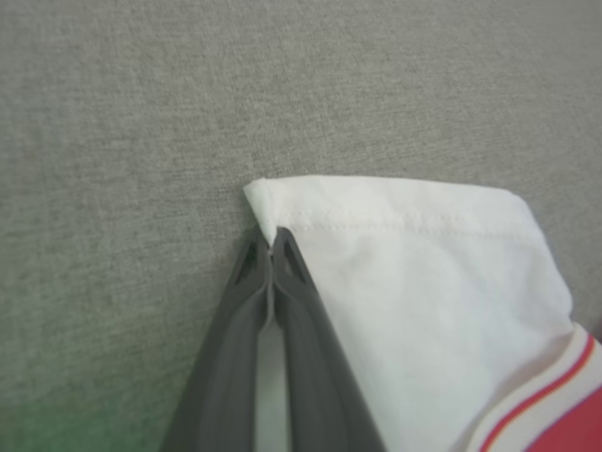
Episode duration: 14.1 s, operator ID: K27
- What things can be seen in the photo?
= Gripper, cloth item, fabric-like surface
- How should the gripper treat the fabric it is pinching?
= Pull gently to avoid tearing
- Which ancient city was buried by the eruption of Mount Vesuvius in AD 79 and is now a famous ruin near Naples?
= The city was Pompeii.
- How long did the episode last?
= The episode lasted 14.1 s.
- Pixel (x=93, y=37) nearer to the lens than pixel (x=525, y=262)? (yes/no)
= yes
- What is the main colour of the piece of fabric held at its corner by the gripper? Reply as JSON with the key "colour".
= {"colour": "white"}
